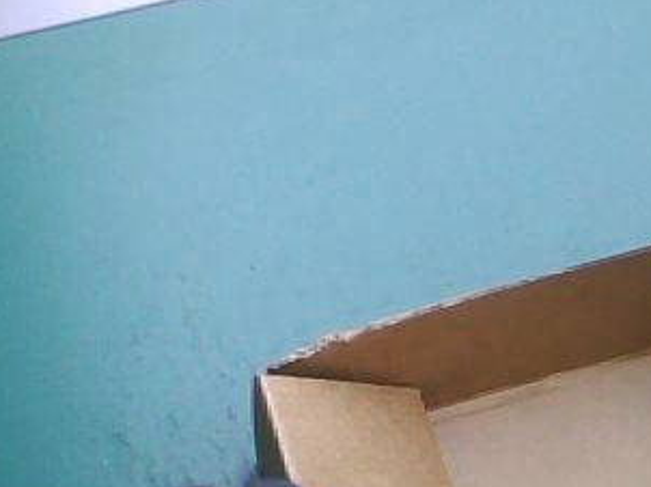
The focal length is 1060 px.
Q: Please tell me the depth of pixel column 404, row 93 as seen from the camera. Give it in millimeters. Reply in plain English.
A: The estimated depth of pixel column 404, row 93 from the camera is 571 mm.
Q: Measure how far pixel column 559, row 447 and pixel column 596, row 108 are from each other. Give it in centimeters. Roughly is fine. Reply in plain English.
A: The straight-line distance between pixel column 559, row 447 and pixel column 596, row 108 is 19 cm.
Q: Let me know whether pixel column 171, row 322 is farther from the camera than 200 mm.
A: yes
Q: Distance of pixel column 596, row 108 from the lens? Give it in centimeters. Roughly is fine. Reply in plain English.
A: From the lens, pixel column 596, row 108 is about 57 cm away.
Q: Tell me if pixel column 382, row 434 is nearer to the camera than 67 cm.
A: yes
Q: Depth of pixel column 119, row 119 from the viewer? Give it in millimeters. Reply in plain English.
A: The range from the camera to pixel column 119, row 119 is 555 mm.
